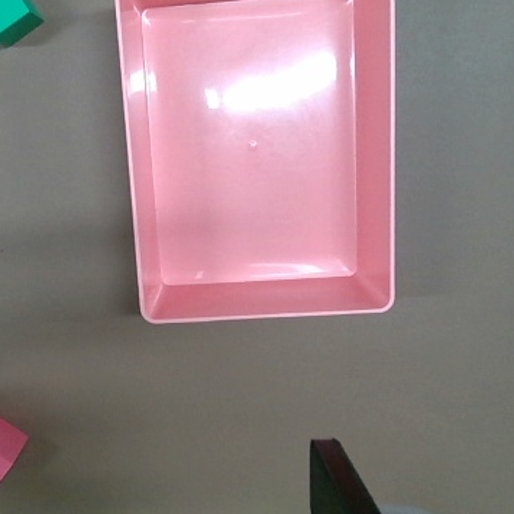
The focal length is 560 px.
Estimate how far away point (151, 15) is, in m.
0.577
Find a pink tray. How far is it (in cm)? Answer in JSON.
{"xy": [258, 64], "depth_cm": 58.2}
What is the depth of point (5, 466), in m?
0.633
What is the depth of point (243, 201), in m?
0.614
